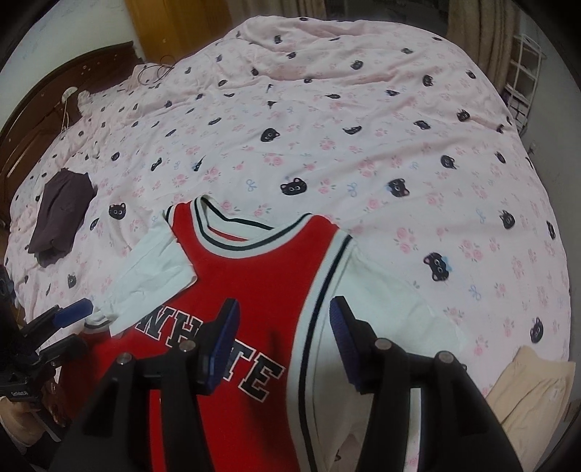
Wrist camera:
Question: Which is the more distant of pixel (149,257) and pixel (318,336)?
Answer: pixel (149,257)

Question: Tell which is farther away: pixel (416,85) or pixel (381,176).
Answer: pixel (416,85)

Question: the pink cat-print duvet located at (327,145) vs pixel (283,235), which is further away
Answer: the pink cat-print duvet located at (327,145)

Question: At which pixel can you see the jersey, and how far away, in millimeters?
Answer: (261,276), 206 millimetres

